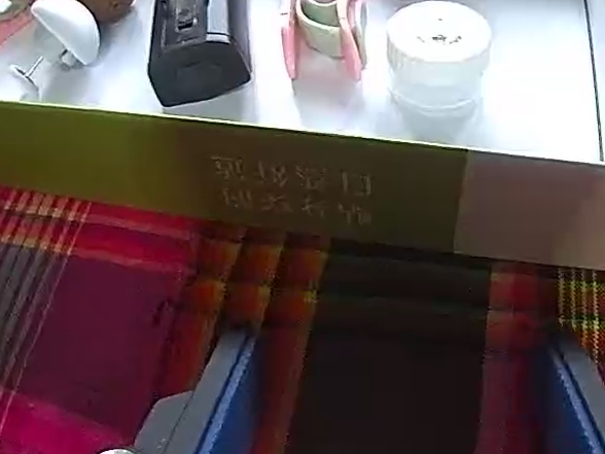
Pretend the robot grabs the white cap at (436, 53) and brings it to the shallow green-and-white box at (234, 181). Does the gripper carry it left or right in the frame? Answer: left
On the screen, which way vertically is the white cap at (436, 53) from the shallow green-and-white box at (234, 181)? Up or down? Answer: up
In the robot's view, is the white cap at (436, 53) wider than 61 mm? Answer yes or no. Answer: no
